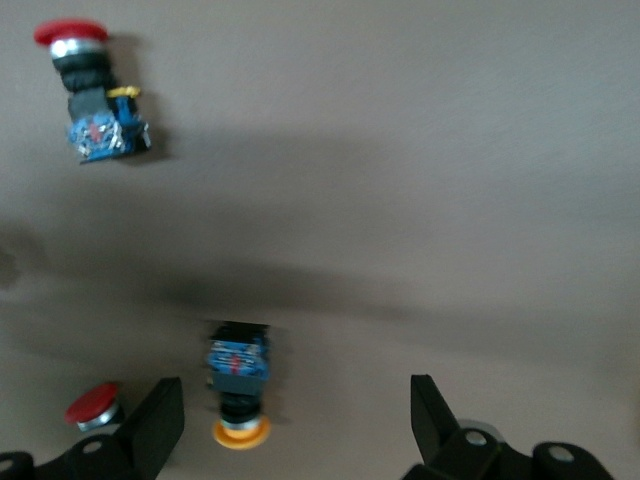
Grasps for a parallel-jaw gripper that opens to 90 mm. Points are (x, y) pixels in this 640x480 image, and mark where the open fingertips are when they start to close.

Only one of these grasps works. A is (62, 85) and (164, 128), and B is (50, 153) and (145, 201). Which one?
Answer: A

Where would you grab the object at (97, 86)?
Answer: [[100, 20], [109, 171]]

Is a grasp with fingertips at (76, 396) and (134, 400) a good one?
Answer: Yes

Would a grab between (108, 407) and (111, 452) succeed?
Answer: No

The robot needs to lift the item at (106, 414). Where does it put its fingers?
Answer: [[103, 365], [111, 433]]

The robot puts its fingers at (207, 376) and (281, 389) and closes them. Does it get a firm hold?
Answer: Yes

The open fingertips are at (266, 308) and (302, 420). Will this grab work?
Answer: No

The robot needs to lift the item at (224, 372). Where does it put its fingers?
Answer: [[207, 371], [286, 380]]

